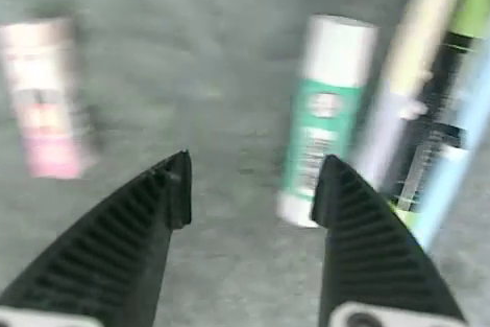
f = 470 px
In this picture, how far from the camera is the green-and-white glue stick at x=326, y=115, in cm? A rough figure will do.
18 cm
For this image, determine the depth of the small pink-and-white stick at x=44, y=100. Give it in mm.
169 mm
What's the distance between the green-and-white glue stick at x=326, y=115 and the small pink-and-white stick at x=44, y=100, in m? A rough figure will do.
0.10 m
